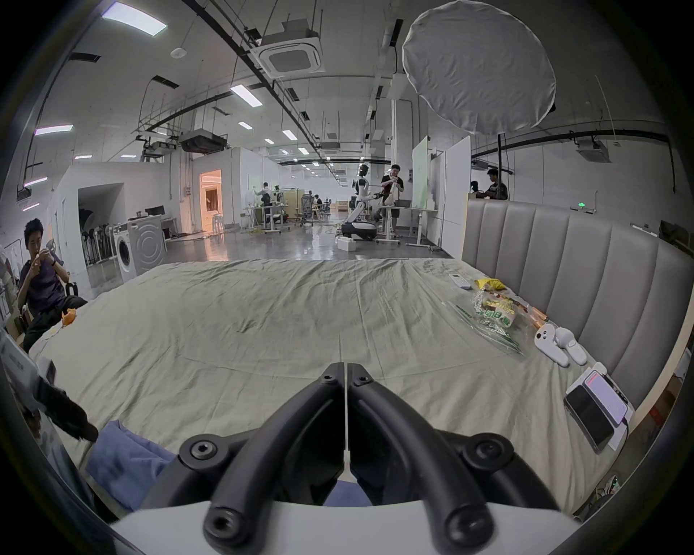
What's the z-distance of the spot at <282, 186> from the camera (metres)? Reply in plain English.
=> The depth at the spot at <282, 186> is 6.64 m.
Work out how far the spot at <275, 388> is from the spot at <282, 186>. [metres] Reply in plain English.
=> The real-world distance between the spot at <275, 388> and the spot at <282, 186> is approximately 7.53 m.
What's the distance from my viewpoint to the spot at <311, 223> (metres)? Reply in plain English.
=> The z-distance from the camera to the spot at <311, 223> is 6.37 m.
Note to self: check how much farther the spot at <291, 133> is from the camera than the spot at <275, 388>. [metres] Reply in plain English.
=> From the camera, the spot at <291, 133> is more distant than the spot at <275, 388> by 5.65 m.
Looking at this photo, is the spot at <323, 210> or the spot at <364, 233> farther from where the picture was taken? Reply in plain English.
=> Of the spot at <323, 210> and the spot at <364, 233>, the more distant from the viewpoint is the spot at <323, 210>.
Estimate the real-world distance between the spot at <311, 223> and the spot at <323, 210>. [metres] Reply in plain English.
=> The 3D distance between the spot at <311, 223> and the spot at <323, 210> comes to 0.68 m.
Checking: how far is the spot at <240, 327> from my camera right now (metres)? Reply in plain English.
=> The depth of the spot at <240, 327> is 0.46 m.
